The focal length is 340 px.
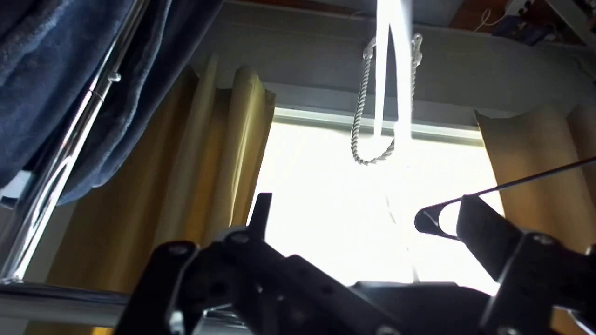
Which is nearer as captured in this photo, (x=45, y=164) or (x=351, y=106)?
(x=45, y=164)

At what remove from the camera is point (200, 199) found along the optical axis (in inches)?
42.19

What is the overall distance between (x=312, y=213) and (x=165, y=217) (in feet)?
1.65

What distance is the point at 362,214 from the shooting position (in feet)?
4.12

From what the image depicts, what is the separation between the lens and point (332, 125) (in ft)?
4.70

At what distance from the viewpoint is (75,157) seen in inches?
13.68

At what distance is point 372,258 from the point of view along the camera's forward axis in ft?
3.88

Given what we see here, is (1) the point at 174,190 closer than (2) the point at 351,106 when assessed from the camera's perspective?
Yes

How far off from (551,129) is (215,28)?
1502 mm

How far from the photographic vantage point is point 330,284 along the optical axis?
0.09 metres

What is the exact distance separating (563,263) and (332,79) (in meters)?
1.52

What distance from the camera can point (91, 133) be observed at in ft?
1.21

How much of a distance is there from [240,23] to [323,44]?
16.65 inches

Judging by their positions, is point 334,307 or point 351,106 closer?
point 334,307

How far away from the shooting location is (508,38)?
1.86 metres

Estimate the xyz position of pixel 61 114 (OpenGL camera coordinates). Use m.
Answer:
(-0.226, 0.051, -0.323)

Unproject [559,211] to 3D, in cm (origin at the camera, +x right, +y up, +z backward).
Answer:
(86.4, -14.2, -114.2)
